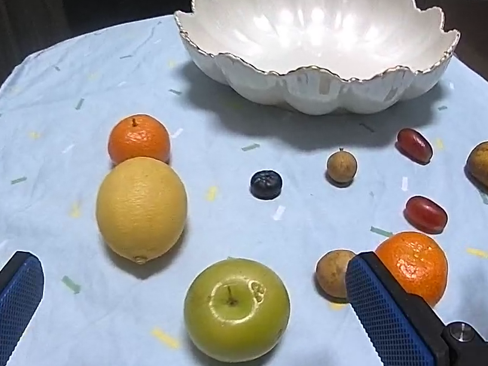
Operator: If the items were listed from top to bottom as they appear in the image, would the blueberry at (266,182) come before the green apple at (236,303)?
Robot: yes
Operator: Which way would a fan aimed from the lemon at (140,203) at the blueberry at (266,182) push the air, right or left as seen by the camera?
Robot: right
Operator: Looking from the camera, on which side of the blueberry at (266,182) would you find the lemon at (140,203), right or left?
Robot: left
